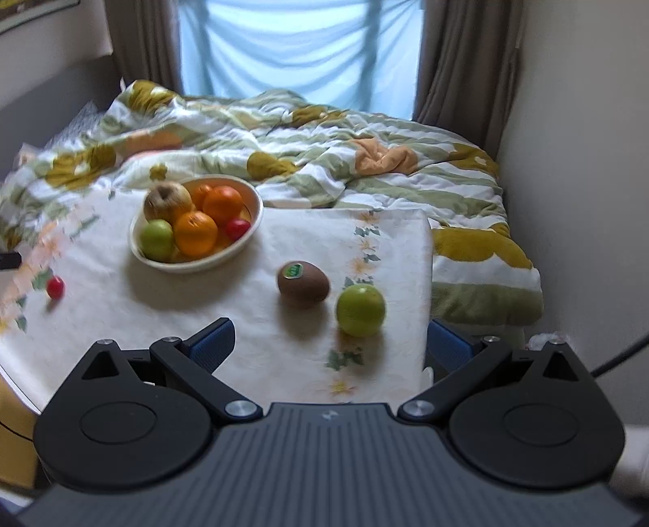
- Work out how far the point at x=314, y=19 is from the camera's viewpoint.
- about 1.152 meters
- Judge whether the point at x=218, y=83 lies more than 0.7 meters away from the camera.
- yes
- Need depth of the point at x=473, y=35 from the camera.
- about 0.920 meters
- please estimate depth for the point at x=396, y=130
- about 1.101 meters
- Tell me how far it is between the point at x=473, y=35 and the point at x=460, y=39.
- about 0.072 meters
